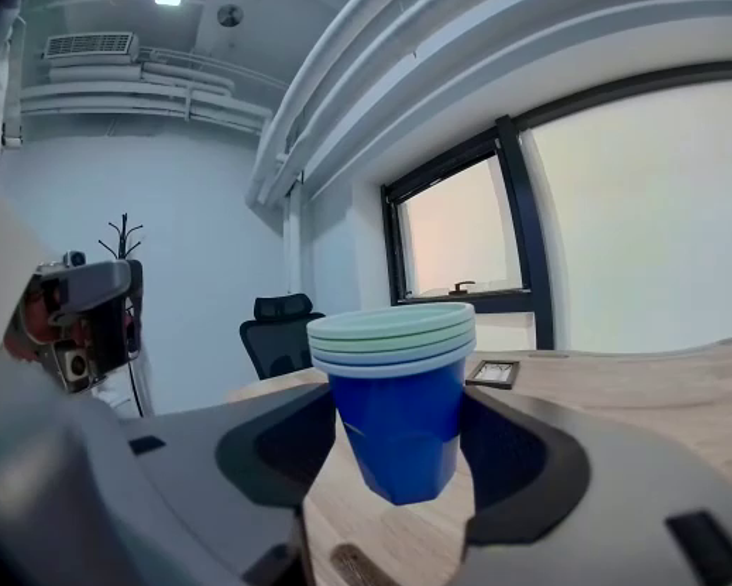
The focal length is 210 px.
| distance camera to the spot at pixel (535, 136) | 27.0 in |
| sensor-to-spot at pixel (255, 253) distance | 77.7 in |
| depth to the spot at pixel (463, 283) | 44.0 in |
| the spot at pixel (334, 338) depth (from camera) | 2.6 in |
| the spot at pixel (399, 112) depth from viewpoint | 37.6 in |
